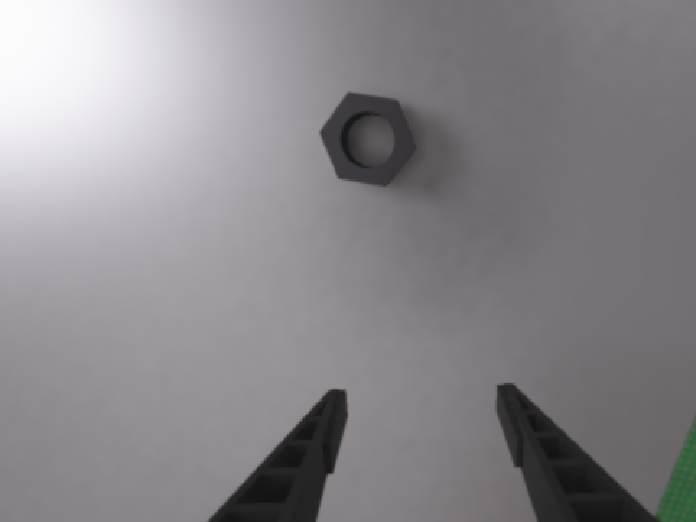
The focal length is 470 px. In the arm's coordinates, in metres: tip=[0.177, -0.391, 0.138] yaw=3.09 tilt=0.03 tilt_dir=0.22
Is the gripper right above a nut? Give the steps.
Nut: at (341, 132)
Where the gripper would land: (424, 312)
Gap right in the image ~ -0.035 m
Gap up in the image ~ 0.093 m
Image right, in the arm's axes = (cos(yaw), sin(yaw)) = (cos(3.09), sin(3.09)) = (-0.999, 0.052)
Image up, in the arm's axes = (-sin(yaw), cos(yaw)) = (-0.052, -0.999)
Move = gap right * image right + gap up * image up = -0.035 * (-0.999, 0.052) + 0.093 * (-0.052, -0.999) = (0.030, -0.095) m
Target = tip + move = (0.177, -0.391) + (0.030, -0.095) = (0.207, -0.486) m
Length of the move = sqrt(0.030**2 + (-0.095)**2) = 0.100 m
Lined up (within 0.02 m)? 0.100 >= 0.02, so no
